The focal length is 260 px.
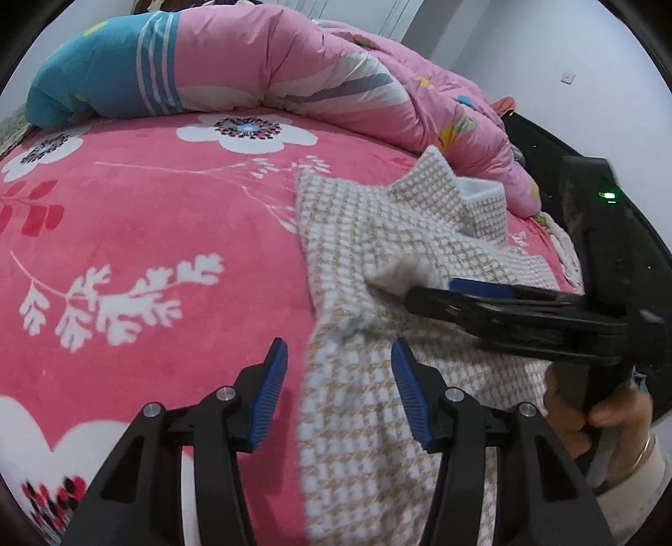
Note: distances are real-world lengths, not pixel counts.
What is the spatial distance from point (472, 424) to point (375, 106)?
601mm

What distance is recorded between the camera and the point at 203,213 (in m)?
0.20

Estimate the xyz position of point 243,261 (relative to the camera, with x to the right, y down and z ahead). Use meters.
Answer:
(-0.070, -0.016, 0.188)

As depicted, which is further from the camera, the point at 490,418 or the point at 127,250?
the point at 127,250

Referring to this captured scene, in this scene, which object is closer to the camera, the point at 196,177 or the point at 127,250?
the point at 127,250

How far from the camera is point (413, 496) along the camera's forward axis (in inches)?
4.17

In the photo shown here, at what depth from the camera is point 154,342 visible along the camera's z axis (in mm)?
125

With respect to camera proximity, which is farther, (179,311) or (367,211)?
(367,211)

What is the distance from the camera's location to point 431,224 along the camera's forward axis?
29.5cm

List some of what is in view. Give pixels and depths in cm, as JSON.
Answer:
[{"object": "bedspread", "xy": [147, 234], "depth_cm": 16.9}, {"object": "pink floral bed", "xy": [125, 219], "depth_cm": 17.0}, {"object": "sweater", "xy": [378, 234], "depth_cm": 23.0}, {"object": "pink quilt", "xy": [293, 67], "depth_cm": 37.4}]

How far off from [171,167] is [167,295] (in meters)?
0.20

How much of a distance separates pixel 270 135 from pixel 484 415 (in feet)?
1.54

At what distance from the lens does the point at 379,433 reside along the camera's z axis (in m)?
0.13

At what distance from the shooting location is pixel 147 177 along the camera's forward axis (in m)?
0.22

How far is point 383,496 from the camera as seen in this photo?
0.333 feet

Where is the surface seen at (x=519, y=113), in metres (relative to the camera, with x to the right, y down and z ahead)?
(1.123, -1.030, 1.007)

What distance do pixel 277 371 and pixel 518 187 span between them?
0.87 meters

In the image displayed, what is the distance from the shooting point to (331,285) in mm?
179
